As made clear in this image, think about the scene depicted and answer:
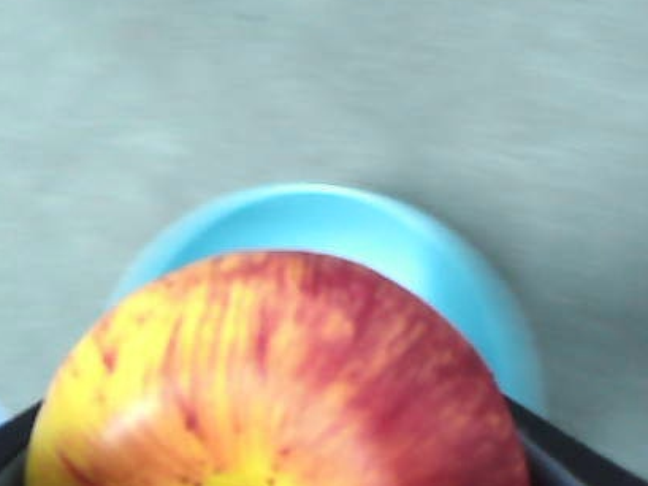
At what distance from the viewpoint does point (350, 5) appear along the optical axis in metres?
0.286

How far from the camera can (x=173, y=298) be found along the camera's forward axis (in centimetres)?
9.3

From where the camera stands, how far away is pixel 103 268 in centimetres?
27.4

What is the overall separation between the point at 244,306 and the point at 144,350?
0.014 m

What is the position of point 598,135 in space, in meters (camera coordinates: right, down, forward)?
(0.098, -0.038, 0.264)

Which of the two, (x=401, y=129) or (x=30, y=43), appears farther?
(x=30, y=43)

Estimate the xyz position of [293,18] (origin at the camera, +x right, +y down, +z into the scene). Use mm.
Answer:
(-12, -90, 287)

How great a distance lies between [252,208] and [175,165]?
0.061 meters

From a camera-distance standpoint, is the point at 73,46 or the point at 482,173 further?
the point at 73,46

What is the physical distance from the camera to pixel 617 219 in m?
0.257

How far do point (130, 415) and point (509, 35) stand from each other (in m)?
0.234

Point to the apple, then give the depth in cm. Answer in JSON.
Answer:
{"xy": [279, 448], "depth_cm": 8.3}

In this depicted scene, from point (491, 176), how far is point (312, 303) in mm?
189

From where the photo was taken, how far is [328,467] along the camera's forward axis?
0.083 meters

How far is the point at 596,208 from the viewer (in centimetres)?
25.8

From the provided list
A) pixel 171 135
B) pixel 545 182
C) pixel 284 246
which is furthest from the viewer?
pixel 171 135

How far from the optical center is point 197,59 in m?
0.288

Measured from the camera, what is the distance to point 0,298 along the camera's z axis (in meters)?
0.276
